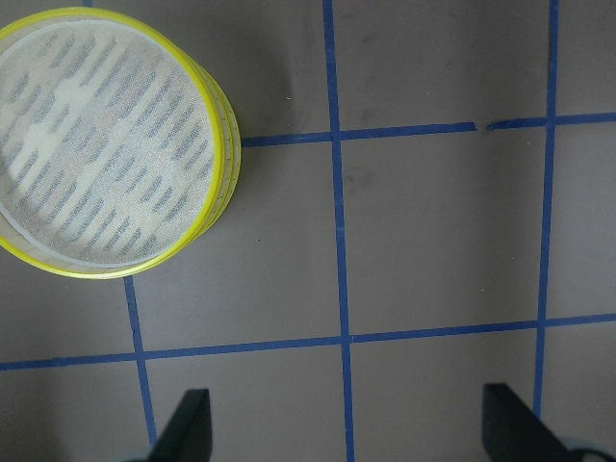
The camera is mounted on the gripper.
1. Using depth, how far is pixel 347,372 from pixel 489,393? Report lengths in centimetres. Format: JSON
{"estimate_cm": 41.5}
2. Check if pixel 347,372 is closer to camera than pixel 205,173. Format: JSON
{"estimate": false}
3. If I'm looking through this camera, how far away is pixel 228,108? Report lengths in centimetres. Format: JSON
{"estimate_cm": 43.9}
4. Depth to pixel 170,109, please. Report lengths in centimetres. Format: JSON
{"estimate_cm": 38.2}
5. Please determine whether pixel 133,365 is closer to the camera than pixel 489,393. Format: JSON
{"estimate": false}
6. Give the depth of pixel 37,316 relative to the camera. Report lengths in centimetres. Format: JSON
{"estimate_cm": 50.6}
